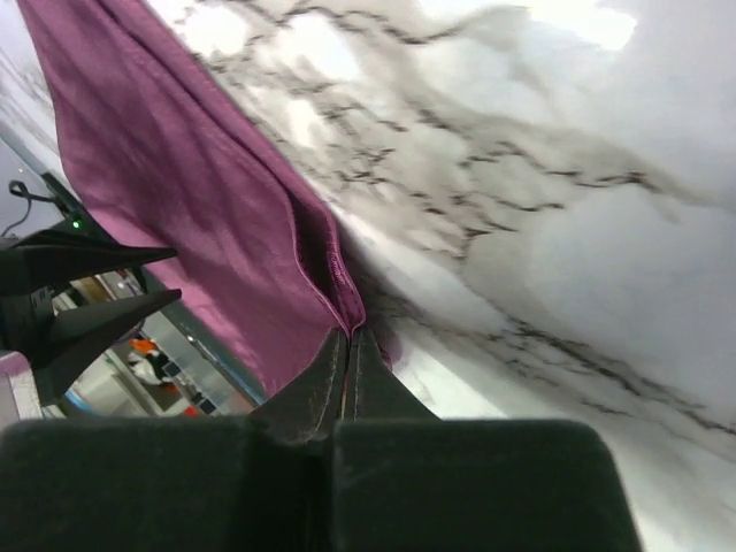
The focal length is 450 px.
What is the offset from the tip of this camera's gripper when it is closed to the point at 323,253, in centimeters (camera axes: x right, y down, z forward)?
(-1.1, -2.9, 1.3)

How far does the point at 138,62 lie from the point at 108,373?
2330mm

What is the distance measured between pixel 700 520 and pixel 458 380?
7.3 centimetres

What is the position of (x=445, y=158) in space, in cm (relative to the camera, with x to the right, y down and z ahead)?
(1.6, -2.6, 9.8)

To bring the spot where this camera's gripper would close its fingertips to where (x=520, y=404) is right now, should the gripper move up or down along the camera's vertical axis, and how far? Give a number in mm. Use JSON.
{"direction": "down", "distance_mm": 19}

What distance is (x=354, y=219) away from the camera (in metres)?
0.138

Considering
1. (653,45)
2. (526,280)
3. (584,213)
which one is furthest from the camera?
(526,280)

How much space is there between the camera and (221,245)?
0.752 feet

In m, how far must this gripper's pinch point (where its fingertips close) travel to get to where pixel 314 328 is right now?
0.060

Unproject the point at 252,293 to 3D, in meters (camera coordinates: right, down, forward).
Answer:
(-0.063, 0.008, 0.239)

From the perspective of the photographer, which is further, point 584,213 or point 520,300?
point 520,300

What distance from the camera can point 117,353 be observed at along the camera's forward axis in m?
2.213

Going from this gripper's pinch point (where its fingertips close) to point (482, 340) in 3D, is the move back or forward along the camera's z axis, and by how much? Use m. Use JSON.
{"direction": "back", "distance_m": 0.018}

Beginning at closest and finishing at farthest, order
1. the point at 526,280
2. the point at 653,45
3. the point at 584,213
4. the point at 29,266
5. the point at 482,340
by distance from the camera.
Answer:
the point at 653,45
the point at 584,213
the point at 526,280
the point at 482,340
the point at 29,266

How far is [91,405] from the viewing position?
2.107 m

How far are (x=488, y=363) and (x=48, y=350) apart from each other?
22.9cm

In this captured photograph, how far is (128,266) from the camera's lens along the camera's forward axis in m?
0.281

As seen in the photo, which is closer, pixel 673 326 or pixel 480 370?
pixel 673 326

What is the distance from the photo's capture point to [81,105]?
24.9 centimetres

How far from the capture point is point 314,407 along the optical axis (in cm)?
8.4

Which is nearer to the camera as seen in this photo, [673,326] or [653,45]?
[653,45]

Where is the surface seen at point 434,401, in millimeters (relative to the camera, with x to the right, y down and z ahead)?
(25, 49, 180)

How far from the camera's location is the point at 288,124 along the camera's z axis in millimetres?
131

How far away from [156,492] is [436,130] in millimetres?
84

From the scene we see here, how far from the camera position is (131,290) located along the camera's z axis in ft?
1.969

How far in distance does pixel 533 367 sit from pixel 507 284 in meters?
0.028

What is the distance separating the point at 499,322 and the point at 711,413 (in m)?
0.048
